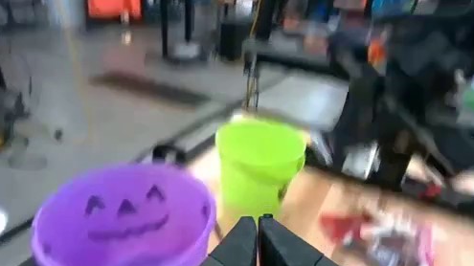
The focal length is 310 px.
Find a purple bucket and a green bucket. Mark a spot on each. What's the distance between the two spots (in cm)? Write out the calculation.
Purple bucket: pixel (124, 225), depth ≈ 40.7 cm
Green bucket: pixel (260, 167), depth ≈ 44.8 cm
Offset across the image ≈ 19.9 cm
Depth offset = 44.8 − 40.7 = 4.1 cm
Total distance = √(offset across the image² + depth offset²) = √(19.9² + 4.1²) = 20.3 cm
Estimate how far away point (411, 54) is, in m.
0.249
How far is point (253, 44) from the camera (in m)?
0.991
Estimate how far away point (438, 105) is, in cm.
28.7
